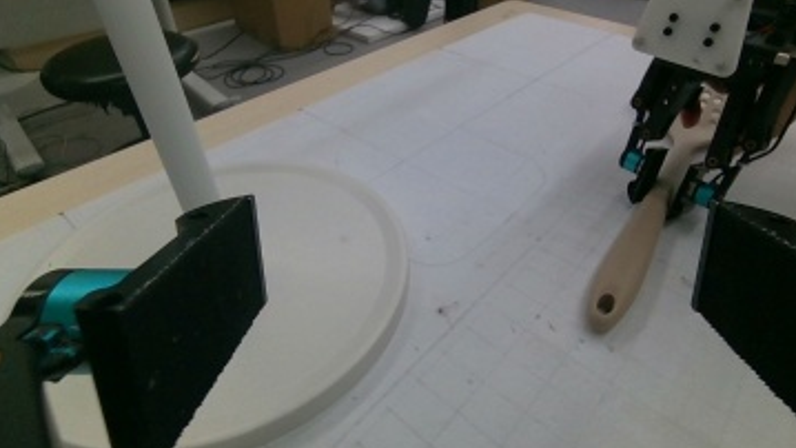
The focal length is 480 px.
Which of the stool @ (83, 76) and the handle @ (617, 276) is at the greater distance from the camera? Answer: the stool
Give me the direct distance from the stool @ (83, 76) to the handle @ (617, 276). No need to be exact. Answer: around 111cm
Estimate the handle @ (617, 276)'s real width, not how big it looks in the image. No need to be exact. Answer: around 2cm
